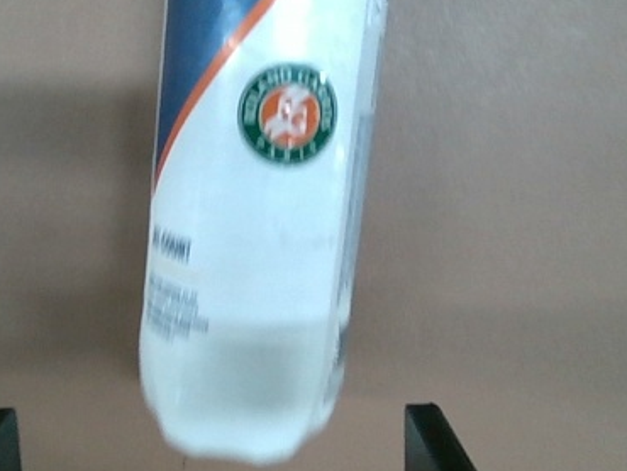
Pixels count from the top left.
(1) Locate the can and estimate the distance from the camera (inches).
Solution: (270, 110), 7.4 in
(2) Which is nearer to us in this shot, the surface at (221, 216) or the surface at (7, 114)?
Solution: surface at (221, 216)
